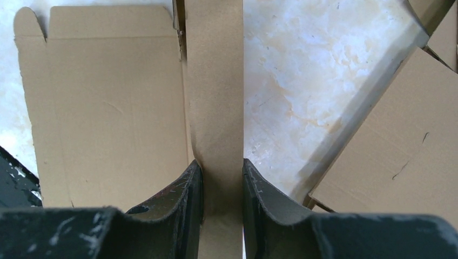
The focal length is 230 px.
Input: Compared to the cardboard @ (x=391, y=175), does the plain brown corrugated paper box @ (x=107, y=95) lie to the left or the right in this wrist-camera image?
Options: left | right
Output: left
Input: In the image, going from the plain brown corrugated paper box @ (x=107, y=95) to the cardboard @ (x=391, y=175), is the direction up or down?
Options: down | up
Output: down
